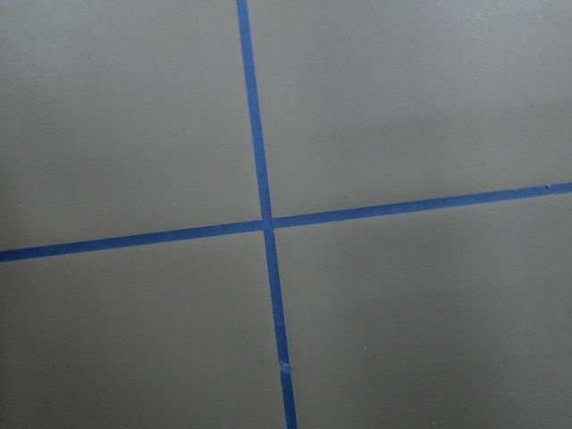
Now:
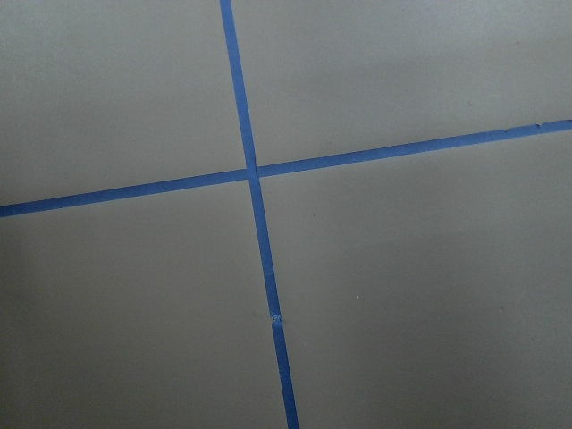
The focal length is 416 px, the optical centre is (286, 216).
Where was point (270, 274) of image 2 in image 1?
[280, 324]
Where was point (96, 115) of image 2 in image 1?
[114, 162]
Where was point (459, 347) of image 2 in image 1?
[461, 399]
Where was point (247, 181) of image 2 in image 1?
[261, 232]
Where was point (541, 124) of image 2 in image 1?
[549, 186]
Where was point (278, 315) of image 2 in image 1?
[286, 363]
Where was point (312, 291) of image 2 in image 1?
[321, 341]
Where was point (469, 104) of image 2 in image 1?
[481, 164]
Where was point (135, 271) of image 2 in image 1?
[148, 316]
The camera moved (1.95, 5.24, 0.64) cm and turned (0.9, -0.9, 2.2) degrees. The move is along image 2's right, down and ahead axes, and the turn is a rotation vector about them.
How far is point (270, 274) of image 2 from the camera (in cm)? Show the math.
In image 1: (280, 324)
Lens distortion: small
Without the rotation = (280, 324) rotated by (-0.9, 0.9, -2.2) degrees = (291, 331)
Parallax in y = 331 - 274 = 57 px
Pixels from centre = 331 - 216 = 115 px
Depth = (focal length * move down - pixels from centre * move ahead) / parallax = (416 * 5.24 - 115 * 0.64) / 57 = (2179.84 - 73.6) / 57 = 2106.24 / 57 = 37.0 cm
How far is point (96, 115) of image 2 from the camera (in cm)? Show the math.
In image 1: (114, 162)
Lens distortion: small
Without the rotation = (114, 162) rotated by (-0.9, 0.9, -2.2) degrees = (120, 175)
Parallax in y = 175 - 115 = 60 px
Pixels from centre = 175 - 216 = -41 px
Depth = (focal length * move down - pixels from centre * move ahead) / parallax = (416 * 5.24 - (-41) * 0.64) / 60 = (2179.84 - (-26.24)) / 60 = 2206.08 / 60 = 36.8 cm
